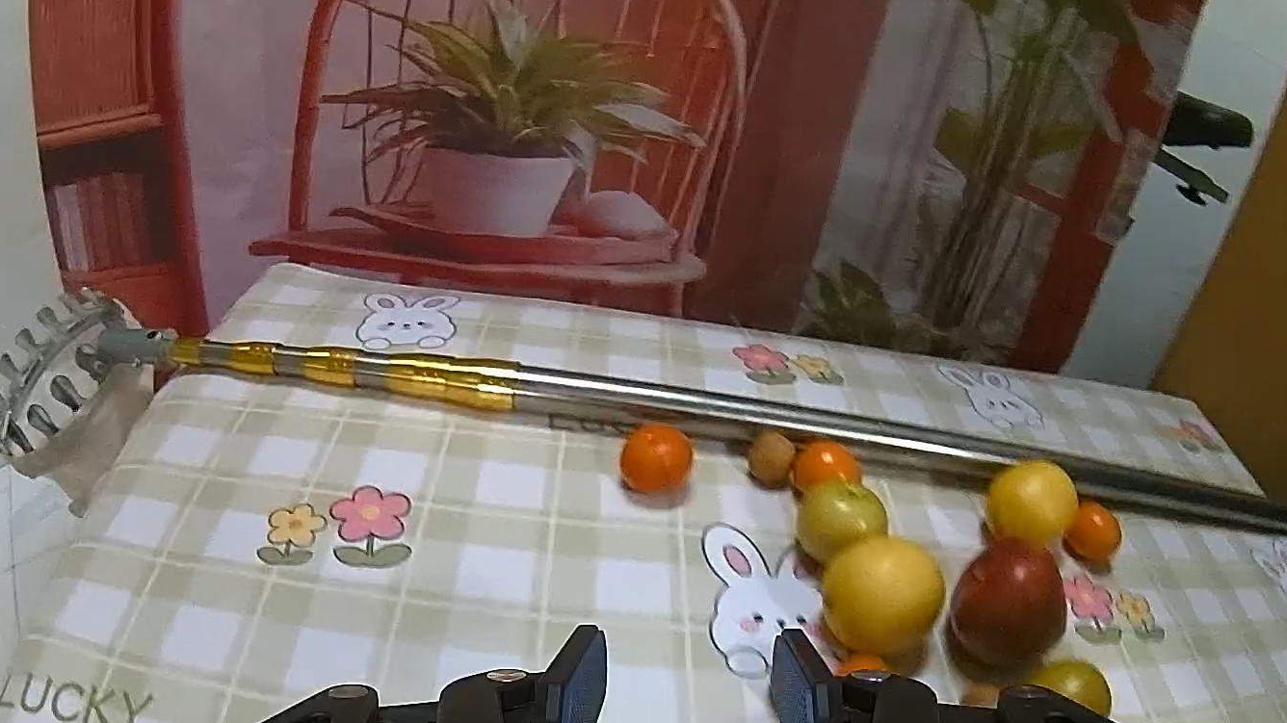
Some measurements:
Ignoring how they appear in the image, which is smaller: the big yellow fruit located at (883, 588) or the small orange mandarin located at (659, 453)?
The small orange mandarin
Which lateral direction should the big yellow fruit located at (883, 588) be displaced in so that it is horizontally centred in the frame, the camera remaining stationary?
Left
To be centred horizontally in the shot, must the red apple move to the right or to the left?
Left
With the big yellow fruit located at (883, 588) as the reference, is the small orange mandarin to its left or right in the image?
Left
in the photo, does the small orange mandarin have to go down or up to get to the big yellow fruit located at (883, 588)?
Down
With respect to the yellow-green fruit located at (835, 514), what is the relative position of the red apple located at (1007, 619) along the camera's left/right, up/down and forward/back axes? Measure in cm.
8 cm to the right, 5 cm down, 4 cm back
